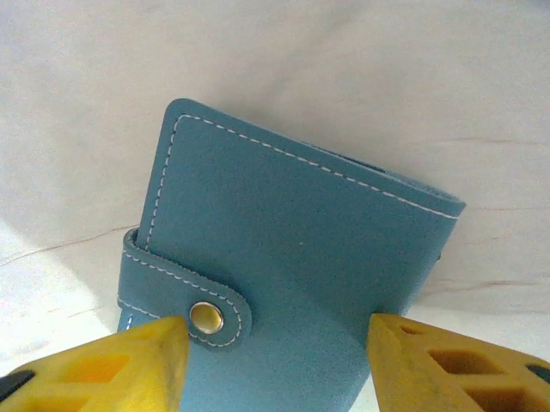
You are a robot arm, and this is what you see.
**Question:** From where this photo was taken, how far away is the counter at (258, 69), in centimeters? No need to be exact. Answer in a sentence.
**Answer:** Relative to the camera, the counter at (258, 69) sits at a depth of 9 cm.

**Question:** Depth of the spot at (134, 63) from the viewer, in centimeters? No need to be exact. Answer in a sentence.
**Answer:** The range from the camera to the spot at (134, 63) is 10 cm.

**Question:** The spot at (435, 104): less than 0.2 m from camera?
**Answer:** yep

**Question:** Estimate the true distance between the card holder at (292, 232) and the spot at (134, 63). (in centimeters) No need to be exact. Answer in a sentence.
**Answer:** Measured in 3D, the distance from the card holder at (292, 232) to the spot at (134, 63) is 7 cm.

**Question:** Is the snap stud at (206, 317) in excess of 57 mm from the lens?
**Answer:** yep

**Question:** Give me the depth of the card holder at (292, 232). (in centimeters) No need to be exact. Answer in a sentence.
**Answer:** From where the picture was taken, the card holder at (292, 232) is about 9 cm away.

